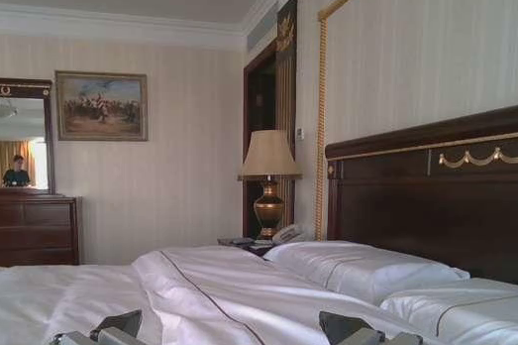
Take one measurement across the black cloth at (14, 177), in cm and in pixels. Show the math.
Physical size ≈ 21.3 cm
Opposite edges: (3, 177), (29, 177)
Apparent size = 29 − 3 = 26 px
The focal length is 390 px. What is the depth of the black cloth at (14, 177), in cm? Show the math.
Distance = focal length × physical size ÷ apparent size = 390 × 21.3 ÷ 26 = 319.5 cm
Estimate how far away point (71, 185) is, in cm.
351.8
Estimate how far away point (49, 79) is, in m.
3.38
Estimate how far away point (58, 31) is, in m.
3.36
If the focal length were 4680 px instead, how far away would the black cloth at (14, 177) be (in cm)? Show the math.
Distance = focal length × physical size ÷ apparent size = 4680 × 21.3 ÷ 26 = 3834.0 cm
